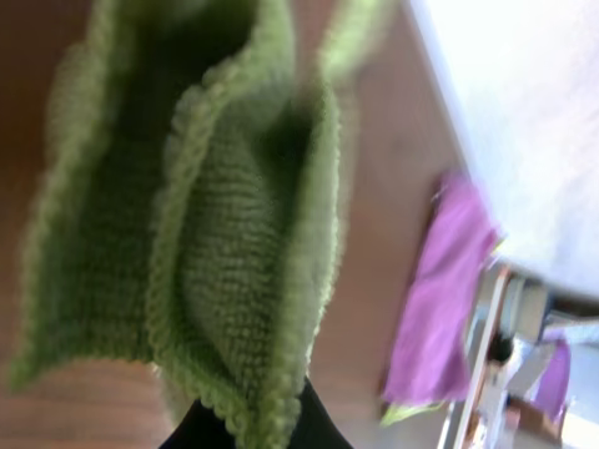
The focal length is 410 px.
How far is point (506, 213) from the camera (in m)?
0.793
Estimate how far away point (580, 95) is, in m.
0.418
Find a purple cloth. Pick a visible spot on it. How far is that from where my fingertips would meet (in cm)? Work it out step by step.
Where the fingertips would meet: at (249, 368), depth ≈ 9.5 cm
Purple cloth: at (429, 372), depth ≈ 52.6 cm
Forward = object depth - fingertip depth = 52.6 - 9.5 = 43.1 cm
Right of the fingertips ≈ 23.1 cm
Down from the fingertips ≈ 15.8 cm
Straight-line distance = √(forward² + right² + down²) = √(43.1² + 23.1² + 15.8²) = 51.4 cm
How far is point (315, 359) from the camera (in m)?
0.317
